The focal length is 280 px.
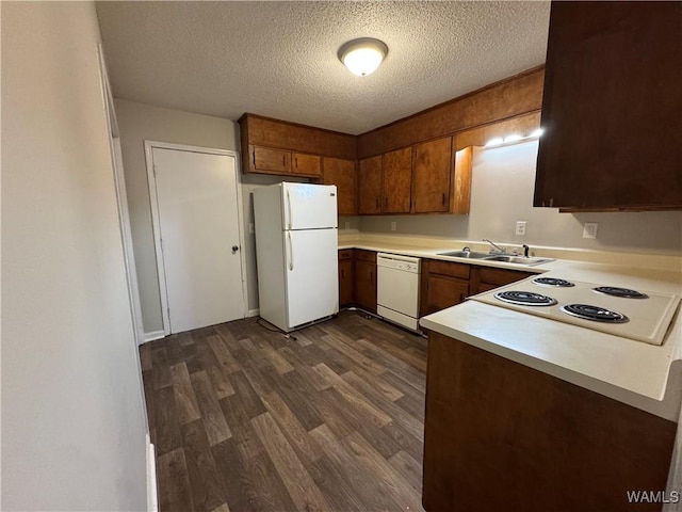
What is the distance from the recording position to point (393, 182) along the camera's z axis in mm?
3420

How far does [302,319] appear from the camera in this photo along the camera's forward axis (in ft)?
10.0

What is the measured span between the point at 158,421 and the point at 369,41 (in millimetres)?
2776

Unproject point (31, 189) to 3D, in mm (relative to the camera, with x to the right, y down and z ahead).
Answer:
(-390, -84, 348)

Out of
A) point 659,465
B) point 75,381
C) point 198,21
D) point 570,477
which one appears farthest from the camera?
point 198,21

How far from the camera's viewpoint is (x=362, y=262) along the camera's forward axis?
3.55 m

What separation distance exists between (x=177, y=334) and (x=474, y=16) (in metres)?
3.68

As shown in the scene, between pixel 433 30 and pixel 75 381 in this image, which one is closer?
pixel 75 381

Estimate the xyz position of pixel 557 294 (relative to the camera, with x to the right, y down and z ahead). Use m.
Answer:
(1.04, 0.19, 1.32)

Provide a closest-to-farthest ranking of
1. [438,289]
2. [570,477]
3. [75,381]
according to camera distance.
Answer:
1. [75,381]
2. [570,477]
3. [438,289]

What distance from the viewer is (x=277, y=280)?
10.0ft

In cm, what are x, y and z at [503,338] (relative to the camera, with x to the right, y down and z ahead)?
(52, 26, 88)

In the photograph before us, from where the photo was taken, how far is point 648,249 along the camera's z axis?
1.92 m

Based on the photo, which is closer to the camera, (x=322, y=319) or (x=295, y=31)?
(x=295, y=31)

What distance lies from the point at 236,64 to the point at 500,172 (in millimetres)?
2498

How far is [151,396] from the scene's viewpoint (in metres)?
1.98

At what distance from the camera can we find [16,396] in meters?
0.26

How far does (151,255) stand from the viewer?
2.85 meters

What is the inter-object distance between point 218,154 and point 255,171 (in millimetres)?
434

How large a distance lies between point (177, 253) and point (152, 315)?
685 millimetres

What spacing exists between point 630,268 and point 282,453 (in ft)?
8.44

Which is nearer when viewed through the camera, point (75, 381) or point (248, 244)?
point (75, 381)

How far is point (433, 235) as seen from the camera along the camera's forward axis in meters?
3.37
